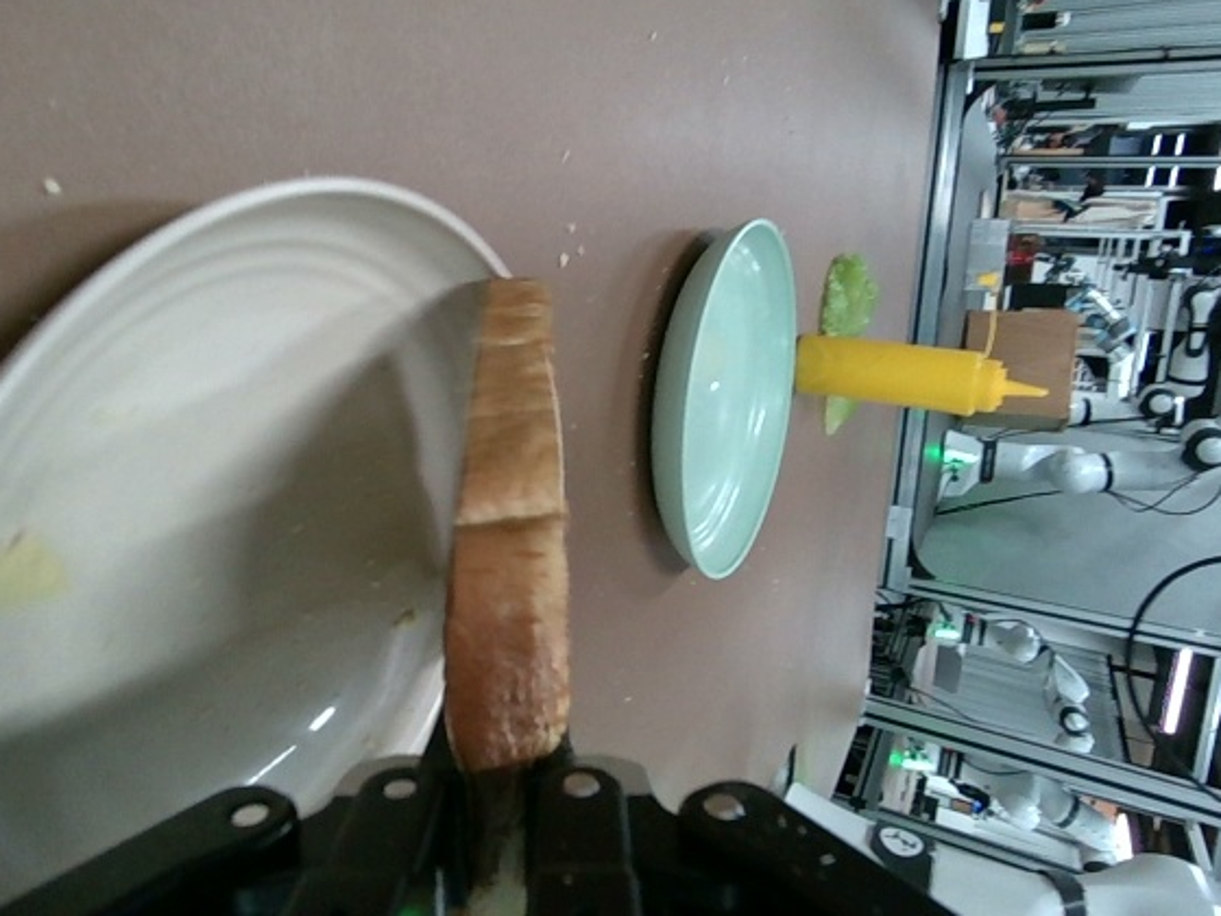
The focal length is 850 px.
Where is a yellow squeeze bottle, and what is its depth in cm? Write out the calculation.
Location: (966, 382)
Edge pixels: (917, 406), (925, 347)
Size in the image = √((925 - 917)² + (406 - 347)²) = 60 px
True size ≈ 4.4 cm
Distance = focal length · true size / size in the image = 850 · 4.4 / 60 = 62.3 cm
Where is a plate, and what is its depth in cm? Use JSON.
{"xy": [162, 589], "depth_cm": 18.4}
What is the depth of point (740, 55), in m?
0.475
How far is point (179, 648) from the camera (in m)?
0.189
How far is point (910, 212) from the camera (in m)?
1.235
